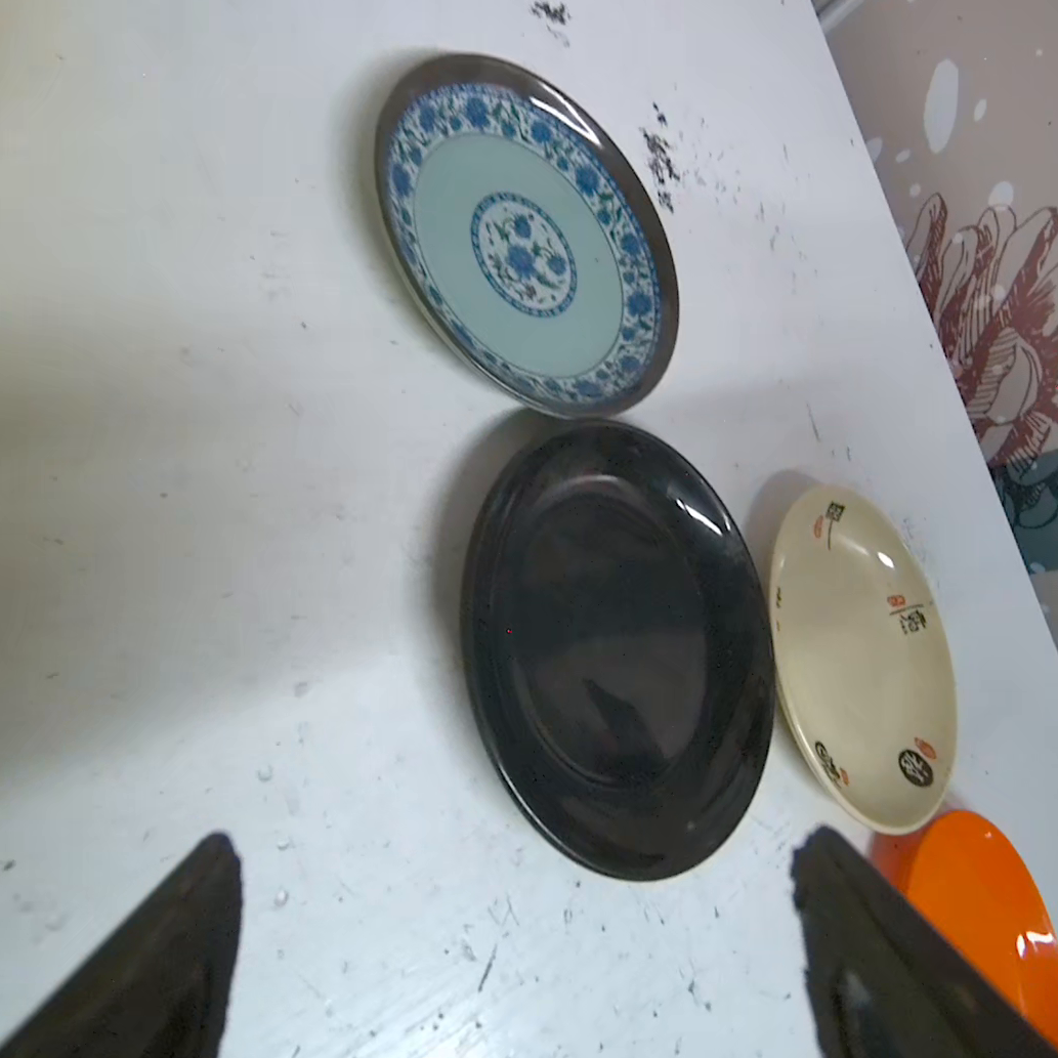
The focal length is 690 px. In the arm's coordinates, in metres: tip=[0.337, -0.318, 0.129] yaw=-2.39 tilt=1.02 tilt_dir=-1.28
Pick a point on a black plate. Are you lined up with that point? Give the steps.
Black plate: pixel (614, 644)
Going straight down, the gripper lands at: (260, 825)
Gap right in the picture: about 0.121 m
Gap up in the picture: about 0.054 m
Picture right, in the arm's axes = (cos(yaw), sin(yaw)) = (cos(-2.39), sin(-2.39)) = (-0.731, -0.683)
Picture up, in the arm's axes = (-sin(yaw), cos(yaw)) = (0.683, -0.731)
Move = gap right * picture right + gap up * picture up = 0.121 * (-0.731, -0.683) + 0.054 * (0.683, -0.731) = (-0.052, -0.122) m
Goal = tip + move = (0.337, -0.318) + (-0.052, -0.122) = (0.285, -0.440) m
Distance to move = sqrt((-0.052)^2 + (-0.122)^2) = 0.133 m
Lined up (within 0.02 m)? 0.133 >= 0.02, so no
